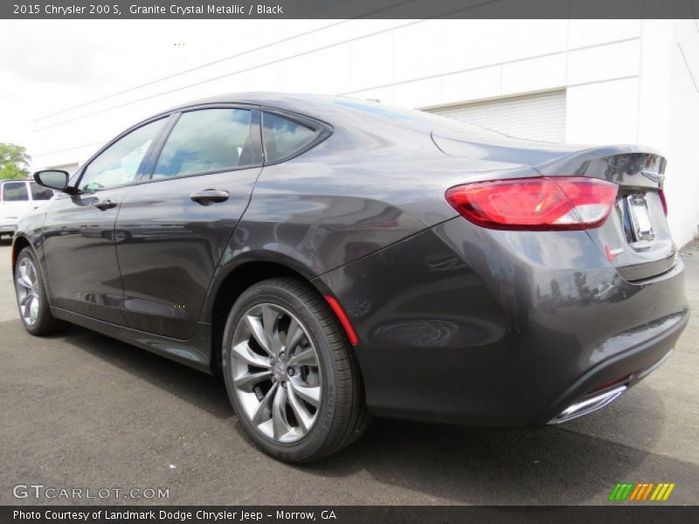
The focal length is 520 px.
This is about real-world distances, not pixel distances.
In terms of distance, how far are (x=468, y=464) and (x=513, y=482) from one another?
0.20 metres

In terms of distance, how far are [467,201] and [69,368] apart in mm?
2971

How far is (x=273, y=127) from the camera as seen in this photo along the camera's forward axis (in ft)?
8.11

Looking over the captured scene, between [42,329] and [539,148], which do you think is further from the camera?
[42,329]

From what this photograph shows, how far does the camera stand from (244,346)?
231 centimetres

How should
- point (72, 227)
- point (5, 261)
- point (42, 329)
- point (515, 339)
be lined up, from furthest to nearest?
point (5, 261) → point (42, 329) → point (72, 227) → point (515, 339)

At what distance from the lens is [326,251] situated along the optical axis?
1938 millimetres

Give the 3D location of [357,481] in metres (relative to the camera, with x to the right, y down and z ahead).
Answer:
(0.03, 0.89, 2.08)

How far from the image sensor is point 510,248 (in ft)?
5.31

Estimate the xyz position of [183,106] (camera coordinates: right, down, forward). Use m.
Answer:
(-0.99, -0.93, 3.07)

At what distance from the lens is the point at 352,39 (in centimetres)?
1424

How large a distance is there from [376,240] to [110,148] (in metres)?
2.62

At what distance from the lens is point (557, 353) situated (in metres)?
1.60

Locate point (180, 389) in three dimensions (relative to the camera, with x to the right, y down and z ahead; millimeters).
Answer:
(-1003, 760, 3061)

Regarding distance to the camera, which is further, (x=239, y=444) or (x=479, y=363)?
(x=239, y=444)

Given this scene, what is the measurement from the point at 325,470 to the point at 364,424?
0.95 feet

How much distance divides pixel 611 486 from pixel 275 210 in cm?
174

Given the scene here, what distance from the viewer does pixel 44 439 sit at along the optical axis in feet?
7.98

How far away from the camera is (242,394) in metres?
2.33

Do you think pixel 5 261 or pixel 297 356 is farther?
pixel 5 261

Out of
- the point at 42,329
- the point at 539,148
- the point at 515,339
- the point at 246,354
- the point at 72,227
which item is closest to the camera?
the point at 515,339

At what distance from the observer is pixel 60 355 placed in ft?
12.2

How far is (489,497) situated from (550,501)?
0.22 meters
